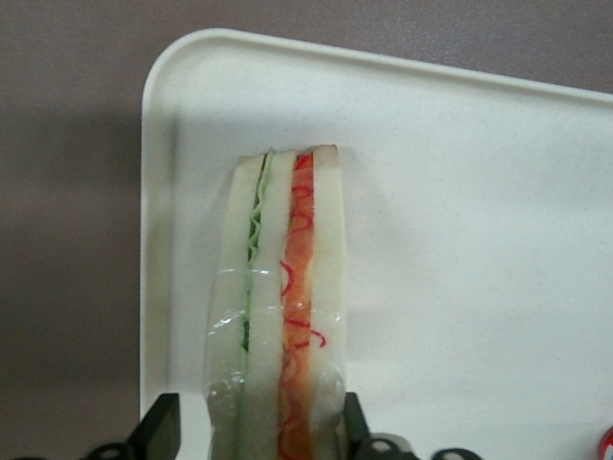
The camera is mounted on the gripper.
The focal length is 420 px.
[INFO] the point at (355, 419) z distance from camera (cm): 12.9
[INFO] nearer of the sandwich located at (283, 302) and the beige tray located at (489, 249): sandwich
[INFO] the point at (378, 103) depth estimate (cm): 18.9
